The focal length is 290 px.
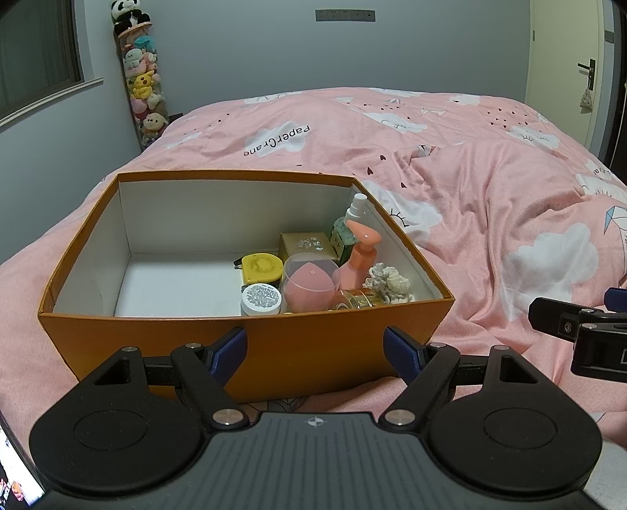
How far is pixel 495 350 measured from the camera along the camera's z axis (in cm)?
8.6

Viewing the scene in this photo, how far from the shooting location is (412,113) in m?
0.863

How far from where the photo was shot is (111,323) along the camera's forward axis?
13.6cm

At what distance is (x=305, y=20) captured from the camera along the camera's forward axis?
1527mm

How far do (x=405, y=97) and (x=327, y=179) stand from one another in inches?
39.32

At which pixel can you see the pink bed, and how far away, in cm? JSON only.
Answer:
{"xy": [510, 220], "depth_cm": 32.5}

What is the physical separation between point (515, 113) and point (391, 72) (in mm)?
1285

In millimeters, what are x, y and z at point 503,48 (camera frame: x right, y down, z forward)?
(1573, -1786, 1572)

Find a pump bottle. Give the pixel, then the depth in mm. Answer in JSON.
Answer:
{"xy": [359, 259], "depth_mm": 289}

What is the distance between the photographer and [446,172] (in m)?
0.437

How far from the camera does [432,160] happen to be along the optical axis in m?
0.466

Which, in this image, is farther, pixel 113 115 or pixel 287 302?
pixel 113 115

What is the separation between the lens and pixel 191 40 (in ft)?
4.953

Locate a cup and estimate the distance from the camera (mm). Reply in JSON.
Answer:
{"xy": [310, 283], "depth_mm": 288}

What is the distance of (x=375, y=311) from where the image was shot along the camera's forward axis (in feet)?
0.622

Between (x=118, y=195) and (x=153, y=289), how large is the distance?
0.384ft

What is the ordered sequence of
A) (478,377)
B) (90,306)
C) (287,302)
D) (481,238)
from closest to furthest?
(478,377), (90,306), (287,302), (481,238)

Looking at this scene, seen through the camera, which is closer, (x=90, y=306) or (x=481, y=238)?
(x=90, y=306)

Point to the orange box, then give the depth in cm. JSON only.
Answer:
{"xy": [300, 356], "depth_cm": 19.7}

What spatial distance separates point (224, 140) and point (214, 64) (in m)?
1.573

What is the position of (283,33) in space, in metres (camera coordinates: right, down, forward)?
(-0.229, -1.599, 1.580)
